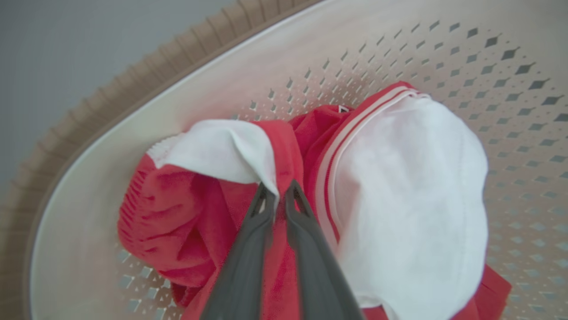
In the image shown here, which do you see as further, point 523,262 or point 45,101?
point 45,101

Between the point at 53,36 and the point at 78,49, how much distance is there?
5.5 cm

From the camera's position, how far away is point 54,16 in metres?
0.319

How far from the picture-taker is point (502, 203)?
0.170 metres

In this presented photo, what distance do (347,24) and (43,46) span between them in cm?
45.4

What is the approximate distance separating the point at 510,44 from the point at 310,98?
0.126 meters

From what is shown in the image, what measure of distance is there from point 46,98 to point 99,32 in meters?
0.123

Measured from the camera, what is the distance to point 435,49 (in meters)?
0.151

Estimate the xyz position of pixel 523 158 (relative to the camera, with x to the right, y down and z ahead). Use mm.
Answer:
(169, 2, 146)

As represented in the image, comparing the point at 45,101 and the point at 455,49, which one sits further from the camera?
the point at 45,101

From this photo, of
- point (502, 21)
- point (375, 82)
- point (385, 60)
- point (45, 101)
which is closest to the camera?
point (502, 21)

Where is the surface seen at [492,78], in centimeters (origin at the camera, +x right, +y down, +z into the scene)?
(14.0, -5.1, 14.0)

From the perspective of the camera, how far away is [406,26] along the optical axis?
0.139 meters

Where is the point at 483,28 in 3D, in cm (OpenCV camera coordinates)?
(12.2, -7.7, 12.6)

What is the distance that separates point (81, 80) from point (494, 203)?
0.503 metres

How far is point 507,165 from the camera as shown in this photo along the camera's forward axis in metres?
0.157

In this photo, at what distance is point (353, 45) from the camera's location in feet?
0.482

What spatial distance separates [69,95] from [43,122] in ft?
0.168

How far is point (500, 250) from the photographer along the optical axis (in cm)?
17.4

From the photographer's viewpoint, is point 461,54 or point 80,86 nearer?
point 461,54

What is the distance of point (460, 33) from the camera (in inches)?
5.31

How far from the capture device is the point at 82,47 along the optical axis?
0.309m

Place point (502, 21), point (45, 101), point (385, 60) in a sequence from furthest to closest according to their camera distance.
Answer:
point (45, 101) → point (385, 60) → point (502, 21)
